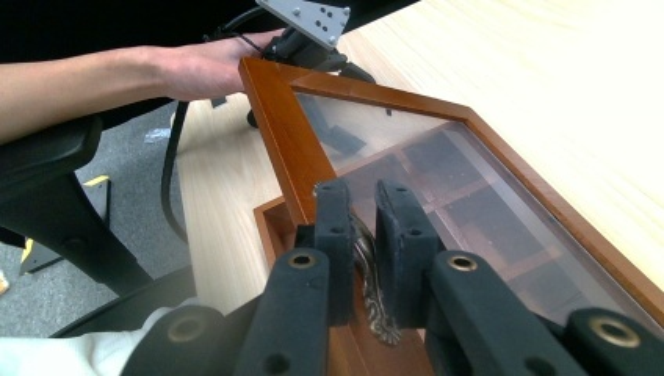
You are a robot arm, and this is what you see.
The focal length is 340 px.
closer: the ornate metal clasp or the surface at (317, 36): the ornate metal clasp
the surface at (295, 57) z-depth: 30.4 cm
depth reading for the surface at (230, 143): 41.6 cm
